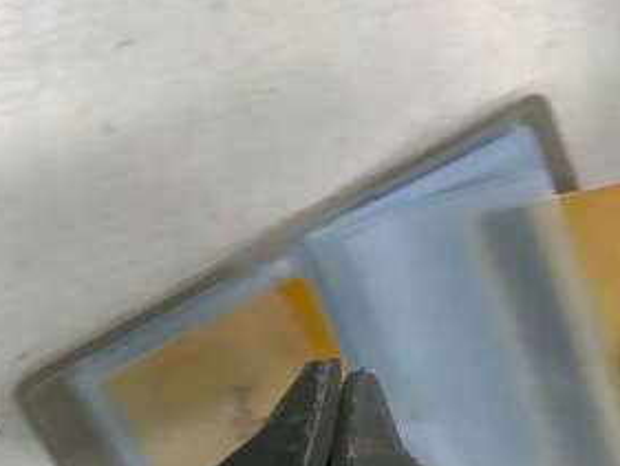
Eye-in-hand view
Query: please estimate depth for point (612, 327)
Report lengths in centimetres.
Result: 20.0 cm.
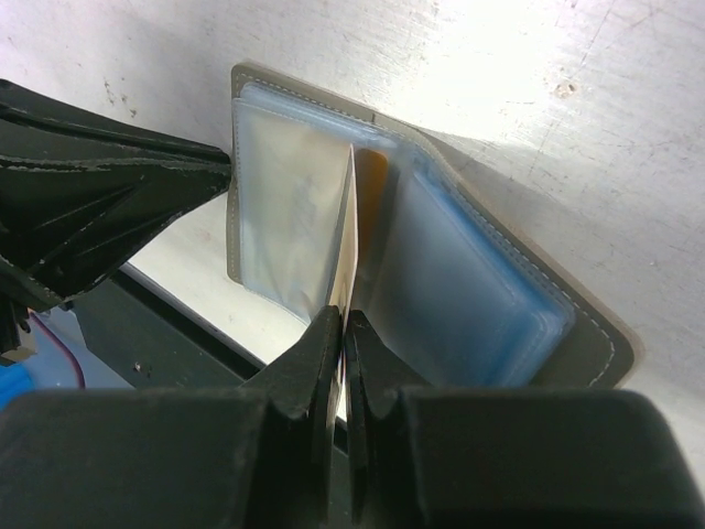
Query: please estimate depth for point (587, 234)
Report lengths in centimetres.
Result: 12.1 cm.
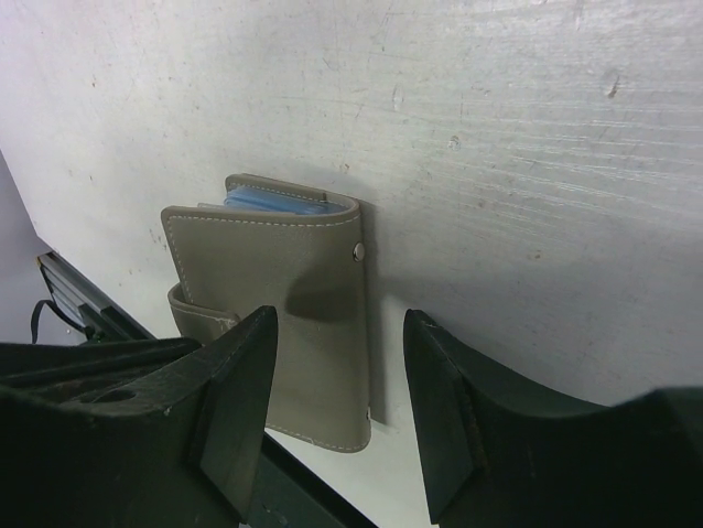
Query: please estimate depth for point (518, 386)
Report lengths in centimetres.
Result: 8.1 cm.
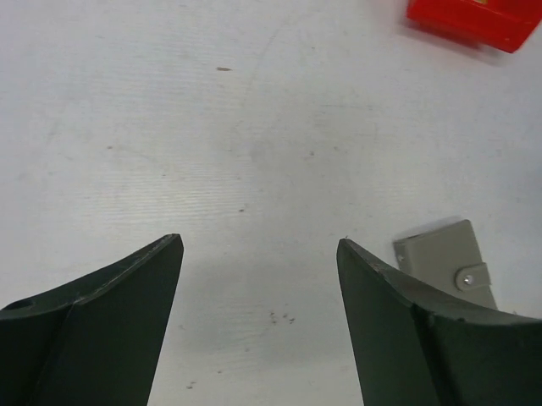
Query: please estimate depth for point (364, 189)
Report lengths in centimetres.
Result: 31.8 cm.
